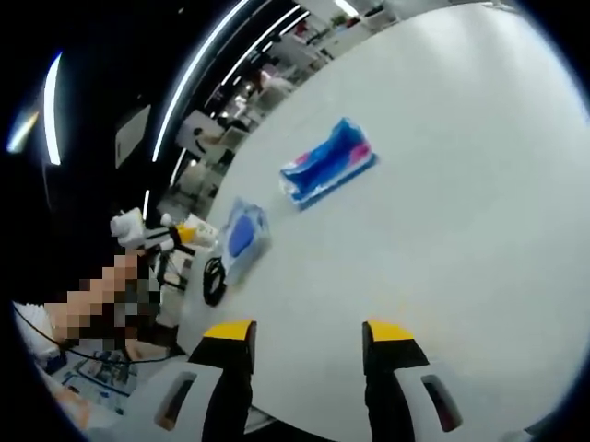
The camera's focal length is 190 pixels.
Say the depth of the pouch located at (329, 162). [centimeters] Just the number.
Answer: 24.3
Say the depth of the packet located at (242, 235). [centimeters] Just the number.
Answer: 35.2
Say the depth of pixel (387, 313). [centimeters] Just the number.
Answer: 12.1
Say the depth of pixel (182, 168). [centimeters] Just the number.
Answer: 396.3
